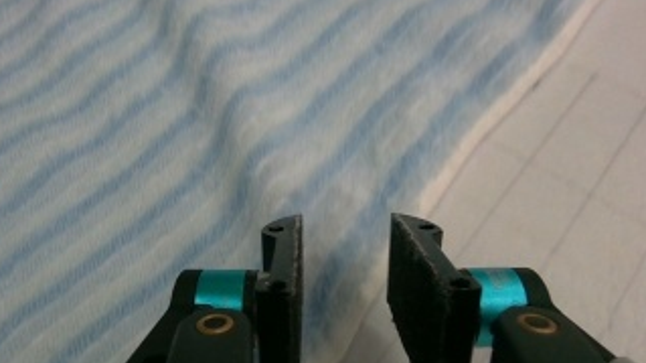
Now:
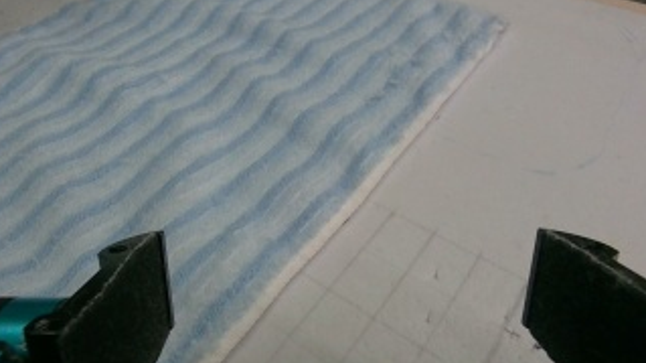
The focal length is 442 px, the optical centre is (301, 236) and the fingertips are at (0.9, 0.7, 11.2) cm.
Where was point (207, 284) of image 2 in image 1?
[393, 138]
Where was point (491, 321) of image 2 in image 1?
out of view
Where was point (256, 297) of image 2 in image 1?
[450, 153]
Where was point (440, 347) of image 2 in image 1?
out of view
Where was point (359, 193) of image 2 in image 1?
[557, 43]
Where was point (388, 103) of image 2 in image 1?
out of view
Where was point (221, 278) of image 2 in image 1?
[409, 129]
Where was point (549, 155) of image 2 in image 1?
out of view
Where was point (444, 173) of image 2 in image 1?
out of view
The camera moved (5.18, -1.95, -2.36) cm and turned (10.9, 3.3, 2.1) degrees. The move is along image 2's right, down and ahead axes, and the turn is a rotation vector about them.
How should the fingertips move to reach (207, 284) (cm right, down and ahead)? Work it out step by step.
Match in image 1: (393, 138)
Lens distortion: small
With the camera's turn undone = (393, 138) rotated by (-10.9, -3.3, -2.1) degrees = (363, 221)
Shift in x = 363 - 207 = 156 px
Pixels from centre = 363 - 301 = 62 px
Depth = (focal length * move right - pixels from centre * move ahead) / shift = (442 * 5.18 - 62 * (-2.36)) / 156 = (2289.56 - (-146.32)) / 156 = 2435.88 / 156 = 15.6 cm
Right of the camera = (x - centre x) * depth / focal length = (207 - 301) * 15.6 / 442 = -3.3 cm
Down from the camera = (y - centre y) * depth / focal length = (284 - 236) * 15.6 / 442 = 1.7 cm
Offset = (right, down, depth) - fingertips = (-3.3, 1.7, 15.6) - (0.9, 0.7, 11.2) = (-4.2, 1.0, 4.4) cm
Between the fingers? no
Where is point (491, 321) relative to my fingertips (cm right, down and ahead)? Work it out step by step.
Match in image 1: out of view, so can't triangulate
Estimated depth: about 15.6 cm
Right of the camera = (x - centre x) * depth / focal length = (491 - 301) * 15.6 / 442 = 6.7 cm
Down from the camera = (y - centre y) * depth / focal length = (321 - 236) * 15.6 / 442 = 3.0 cm
Offset = (right, down, depth) - fingertips = (6.7, 3.0, 15.6) - (0.9, 0.7, 11.2) = (5.8, 2.3, 4.4) cm
Between the fingers? no
